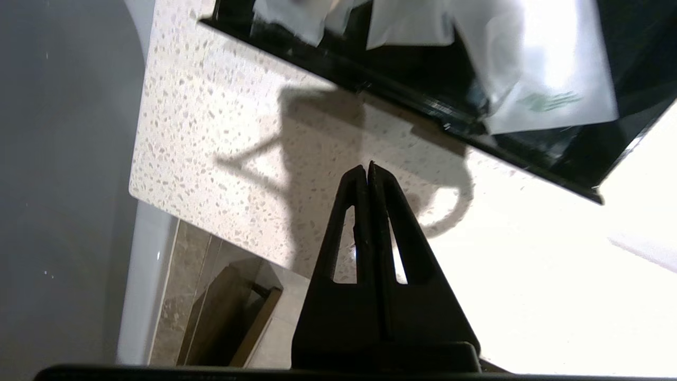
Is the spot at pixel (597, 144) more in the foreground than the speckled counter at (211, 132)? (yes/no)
yes
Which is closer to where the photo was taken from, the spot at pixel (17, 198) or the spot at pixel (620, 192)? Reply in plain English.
The spot at pixel (620, 192) is closest.
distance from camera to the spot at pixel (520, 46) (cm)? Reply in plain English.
Maybe 15.8 cm.
